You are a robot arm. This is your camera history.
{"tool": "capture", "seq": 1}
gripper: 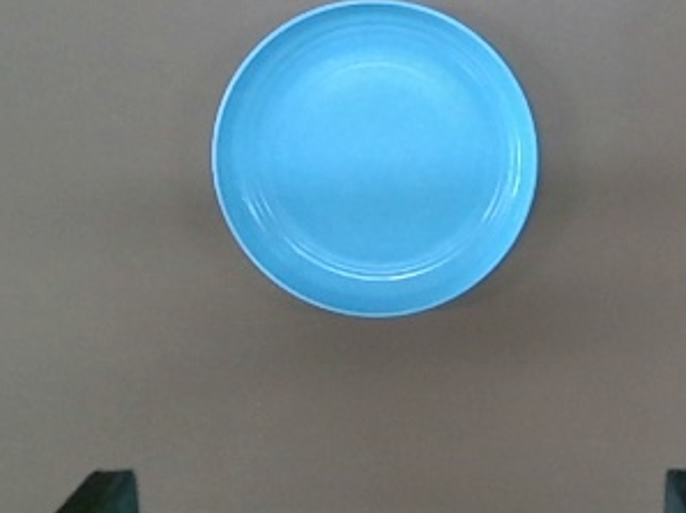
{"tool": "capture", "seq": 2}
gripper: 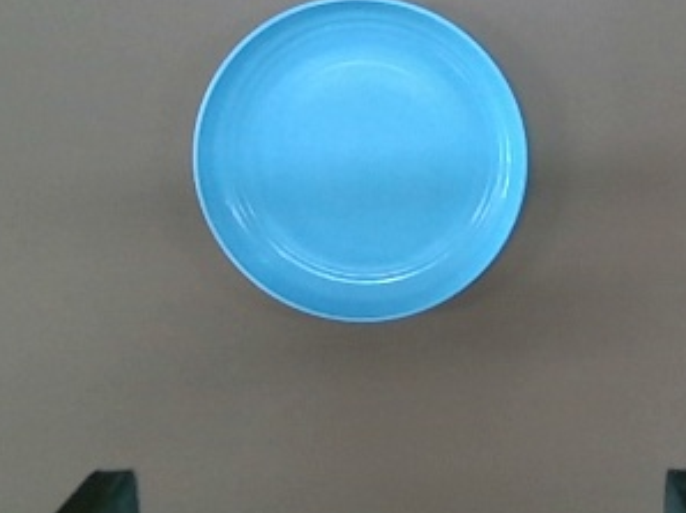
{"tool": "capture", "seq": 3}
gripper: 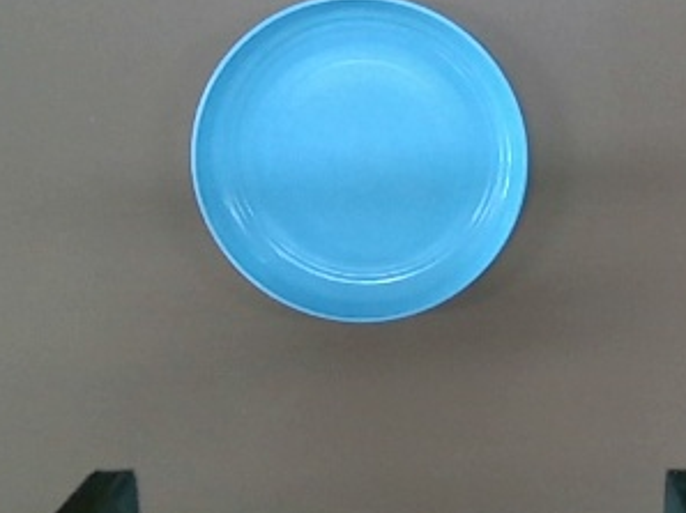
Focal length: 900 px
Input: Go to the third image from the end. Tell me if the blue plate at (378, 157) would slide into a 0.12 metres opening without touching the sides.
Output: No
